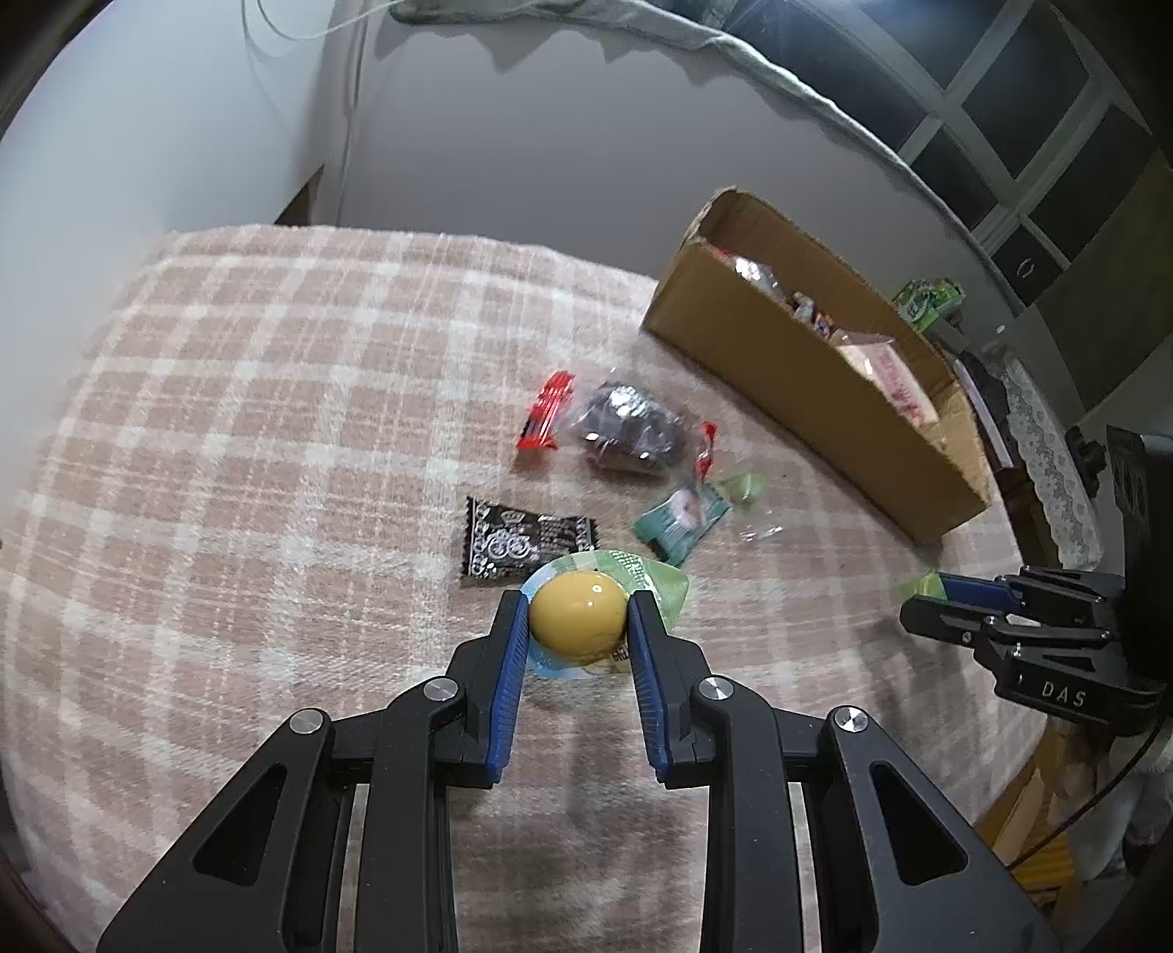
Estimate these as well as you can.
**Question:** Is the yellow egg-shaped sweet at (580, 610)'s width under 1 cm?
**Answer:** No.

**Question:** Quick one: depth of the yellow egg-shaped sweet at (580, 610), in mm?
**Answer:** That's 110 mm.

